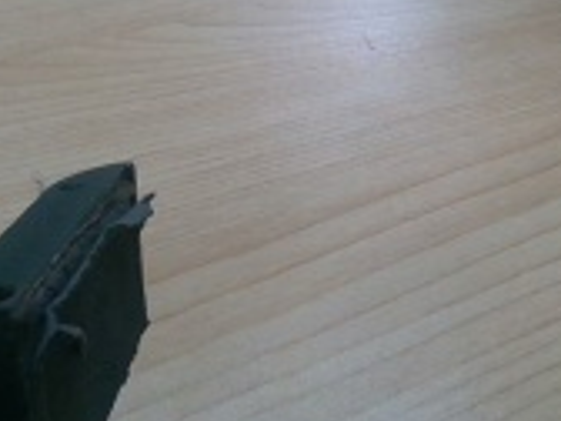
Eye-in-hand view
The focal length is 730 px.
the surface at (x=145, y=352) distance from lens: 174 mm.
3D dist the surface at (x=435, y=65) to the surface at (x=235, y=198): 93 mm.
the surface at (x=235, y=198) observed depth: 207 mm.
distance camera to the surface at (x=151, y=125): 225 mm.
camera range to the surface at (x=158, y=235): 197 mm.
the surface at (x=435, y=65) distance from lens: 250 mm.
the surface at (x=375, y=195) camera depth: 209 mm.
